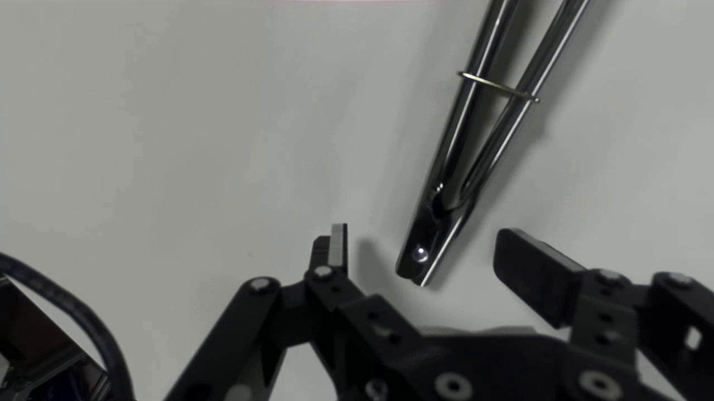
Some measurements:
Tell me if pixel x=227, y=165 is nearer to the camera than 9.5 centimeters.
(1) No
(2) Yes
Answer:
1
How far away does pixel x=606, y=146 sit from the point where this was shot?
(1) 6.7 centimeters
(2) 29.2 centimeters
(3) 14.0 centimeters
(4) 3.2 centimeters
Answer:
3
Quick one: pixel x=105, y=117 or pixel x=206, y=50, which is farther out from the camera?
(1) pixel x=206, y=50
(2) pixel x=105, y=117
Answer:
2
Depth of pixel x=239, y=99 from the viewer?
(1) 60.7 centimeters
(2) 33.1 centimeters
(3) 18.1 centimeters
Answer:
3
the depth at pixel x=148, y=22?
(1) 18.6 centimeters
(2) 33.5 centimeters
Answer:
1
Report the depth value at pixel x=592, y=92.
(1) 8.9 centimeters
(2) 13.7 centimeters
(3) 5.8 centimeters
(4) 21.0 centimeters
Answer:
2
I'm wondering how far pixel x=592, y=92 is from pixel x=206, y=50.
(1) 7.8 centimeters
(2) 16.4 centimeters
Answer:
2
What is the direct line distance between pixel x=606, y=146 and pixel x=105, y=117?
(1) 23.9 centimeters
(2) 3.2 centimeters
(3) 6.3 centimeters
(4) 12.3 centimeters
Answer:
1
